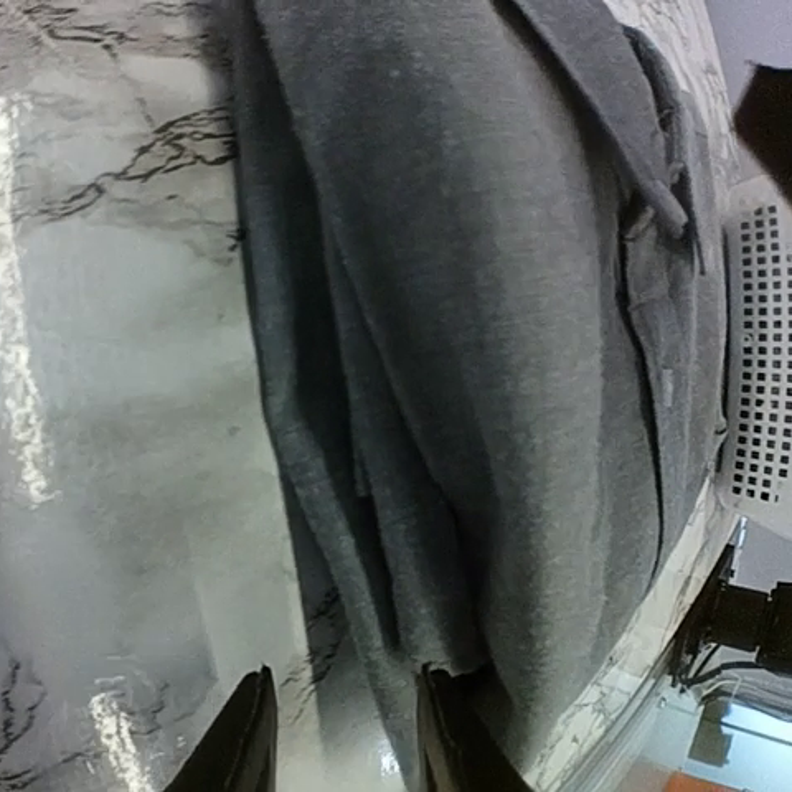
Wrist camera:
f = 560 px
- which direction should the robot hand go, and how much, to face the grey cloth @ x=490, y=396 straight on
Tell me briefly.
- Move 2.1 cm right and 5.5 cm up.
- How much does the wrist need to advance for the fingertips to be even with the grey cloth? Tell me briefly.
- About 1.0 cm along the axis.
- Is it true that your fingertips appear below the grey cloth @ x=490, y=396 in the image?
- Yes.
